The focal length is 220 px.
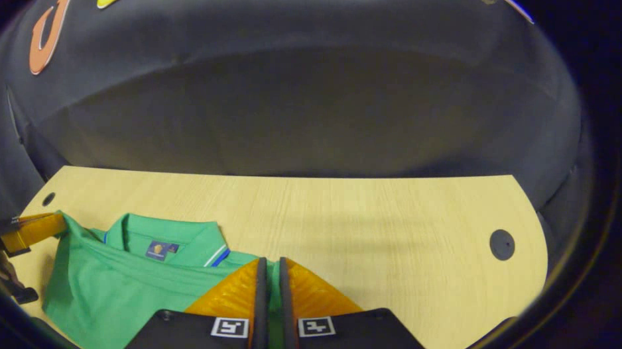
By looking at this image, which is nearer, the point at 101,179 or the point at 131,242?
the point at 131,242

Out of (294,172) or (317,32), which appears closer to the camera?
(317,32)

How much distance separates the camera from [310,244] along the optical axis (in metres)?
0.203

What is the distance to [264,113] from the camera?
0.731 ft

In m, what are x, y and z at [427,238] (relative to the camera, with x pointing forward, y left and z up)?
(0.203, -0.134, -0.079)

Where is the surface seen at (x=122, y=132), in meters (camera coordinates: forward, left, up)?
(0.230, 0.293, 0.075)

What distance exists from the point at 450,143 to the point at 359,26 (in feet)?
0.670

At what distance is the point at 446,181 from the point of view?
276 mm

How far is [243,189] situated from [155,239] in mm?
138

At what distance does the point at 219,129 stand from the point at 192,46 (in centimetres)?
12.2

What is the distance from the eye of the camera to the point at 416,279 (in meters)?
0.165

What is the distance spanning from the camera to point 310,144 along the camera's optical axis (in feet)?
0.838

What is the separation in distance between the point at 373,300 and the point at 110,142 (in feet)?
1.504

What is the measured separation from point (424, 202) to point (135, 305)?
0.349m

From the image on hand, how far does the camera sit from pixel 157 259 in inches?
6.57

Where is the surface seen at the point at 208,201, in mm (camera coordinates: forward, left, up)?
(248, 130, -41)

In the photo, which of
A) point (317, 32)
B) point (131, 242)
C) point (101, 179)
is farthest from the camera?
point (101, 179)

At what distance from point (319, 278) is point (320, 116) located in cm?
18.1

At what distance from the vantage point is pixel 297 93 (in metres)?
0.205

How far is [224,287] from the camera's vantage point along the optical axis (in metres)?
0.093

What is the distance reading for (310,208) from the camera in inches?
9.60

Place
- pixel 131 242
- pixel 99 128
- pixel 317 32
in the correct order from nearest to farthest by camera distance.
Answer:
pixel 317 32, pixel 131 242, pixel 99 128

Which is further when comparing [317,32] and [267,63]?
[267,63]
